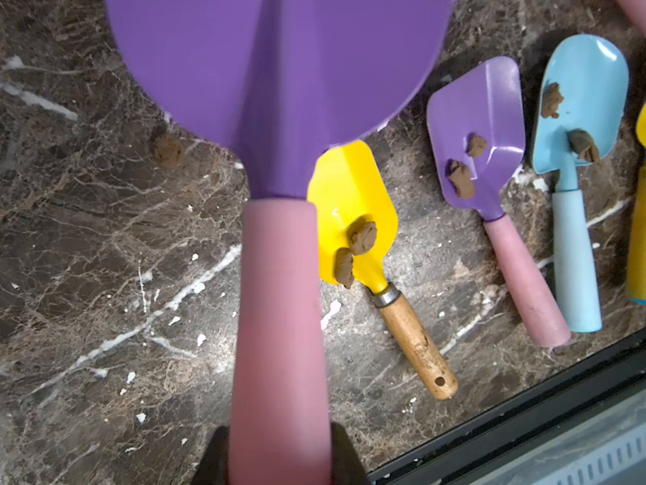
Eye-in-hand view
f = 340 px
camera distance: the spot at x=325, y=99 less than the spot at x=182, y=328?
Yes

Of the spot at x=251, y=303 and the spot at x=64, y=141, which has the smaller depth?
The spot at x=251, y=303

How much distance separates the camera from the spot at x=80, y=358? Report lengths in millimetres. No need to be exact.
208 mm

